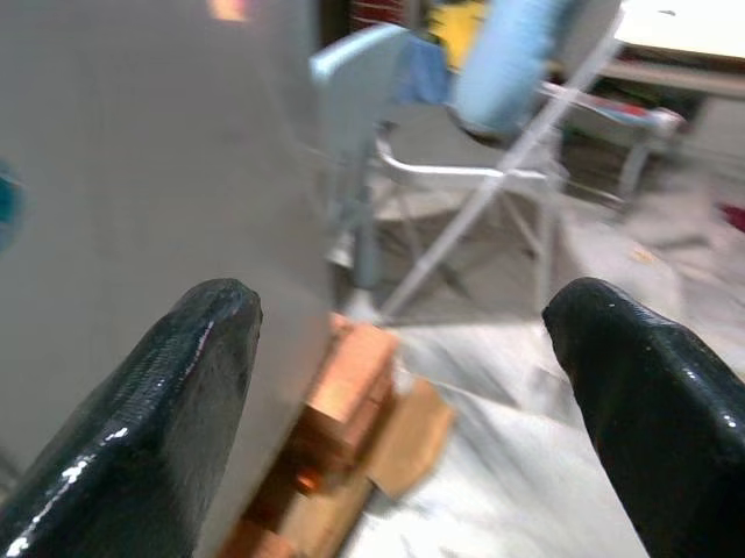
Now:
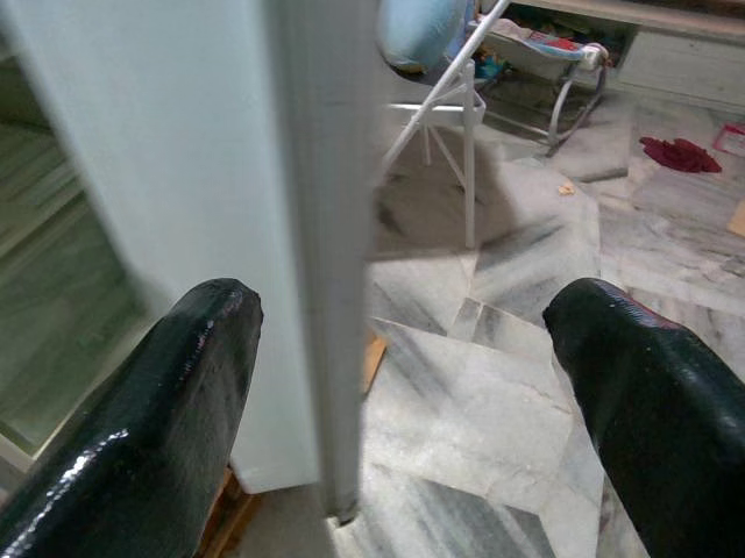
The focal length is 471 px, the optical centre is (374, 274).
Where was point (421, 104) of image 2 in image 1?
[495, 168]
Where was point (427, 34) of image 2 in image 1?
[505, 102]
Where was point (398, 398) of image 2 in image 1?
[467, 474]
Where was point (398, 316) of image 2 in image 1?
[466, 384]
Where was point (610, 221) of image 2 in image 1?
[691, 291]
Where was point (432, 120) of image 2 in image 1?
[508, 185]
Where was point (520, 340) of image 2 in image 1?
hidden
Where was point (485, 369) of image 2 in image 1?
[562, 448]
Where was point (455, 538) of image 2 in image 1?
out of view
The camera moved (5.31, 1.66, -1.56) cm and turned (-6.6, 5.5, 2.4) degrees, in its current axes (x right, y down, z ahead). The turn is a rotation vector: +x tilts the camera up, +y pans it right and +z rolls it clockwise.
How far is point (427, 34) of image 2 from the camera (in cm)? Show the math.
Same point in image 1: (505, 102)
Lens distortion: small
With the camera's turn undone = (505, 102) rotated by (6.6, -5.5, -2.4) degrees = (454, 37)
Disparity in x = 454 - 427 = 27 px
Pixels from centre = 454 - 374 = 80 px
Depth = (focal length × move right - pixels from centre × move ahead) / disparity = (471 × 5.31 - 80 × (-1.56)) / 27 = (2501.01 - (-124.8)) / 27 = 2625.81 / 27 = 97.3 cm
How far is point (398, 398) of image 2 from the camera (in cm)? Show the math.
Same point in image 1: (467, 474)
Lens distortion: small
With the camera's turn undone = (467, 474) rotated by (6.6, -5.5, -2.4) degrees = (425, 407)
Disparity in x = 425 - 398 = 27 px
Pixels from centre = 425 - 374 = 51 px
Depth = (focal length × move right - pixels from centre × move ahead) / disparity = (471 × 5.31 - 51 × (-1.56)) / 27 = (2501.01 - (-79.56)) / 27 = 2580.57 / 27 = 95.6 cm
